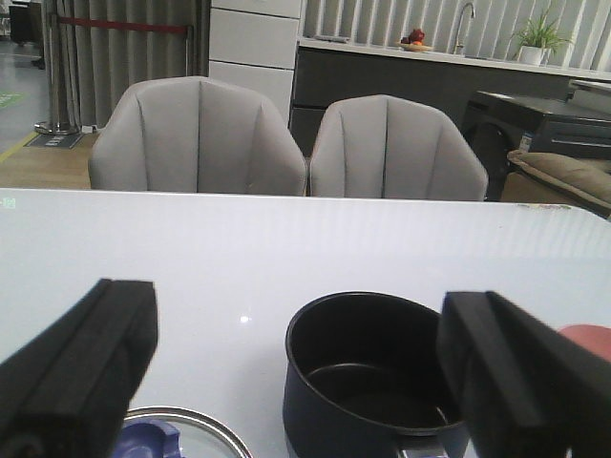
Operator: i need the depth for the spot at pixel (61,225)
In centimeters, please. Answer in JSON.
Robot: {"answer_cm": 71.0}
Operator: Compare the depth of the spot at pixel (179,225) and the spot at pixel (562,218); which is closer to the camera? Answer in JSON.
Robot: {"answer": "spot at pixel (179,225)"}
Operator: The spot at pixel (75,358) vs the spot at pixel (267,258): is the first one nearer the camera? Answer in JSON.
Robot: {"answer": true}
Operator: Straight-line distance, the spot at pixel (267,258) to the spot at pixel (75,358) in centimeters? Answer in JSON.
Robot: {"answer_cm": 61.8}
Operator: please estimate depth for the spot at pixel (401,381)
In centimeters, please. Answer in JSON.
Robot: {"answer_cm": 45.8}
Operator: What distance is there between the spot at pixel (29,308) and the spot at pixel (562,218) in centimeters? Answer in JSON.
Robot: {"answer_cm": 98.6}
